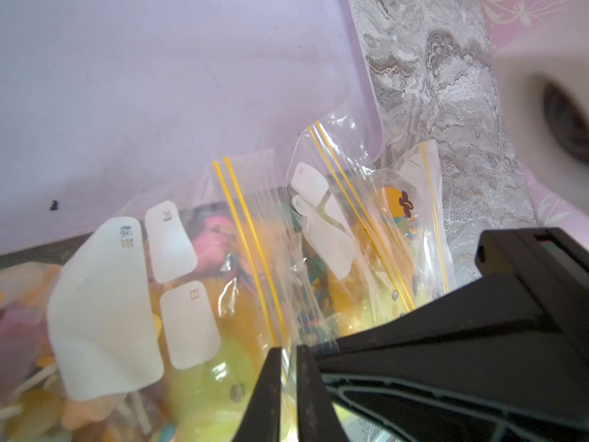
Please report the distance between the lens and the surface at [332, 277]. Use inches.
Looks like 5.4in.
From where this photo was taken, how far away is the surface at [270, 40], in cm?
It's 20.3cm away.
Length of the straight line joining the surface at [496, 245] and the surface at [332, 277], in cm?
About 7.2cm, straight-line.
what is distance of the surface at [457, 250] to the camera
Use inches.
I'd estimate 12.8in.
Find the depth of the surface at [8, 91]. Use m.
Depth: 0.119m.
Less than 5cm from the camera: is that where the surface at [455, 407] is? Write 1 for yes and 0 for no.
0
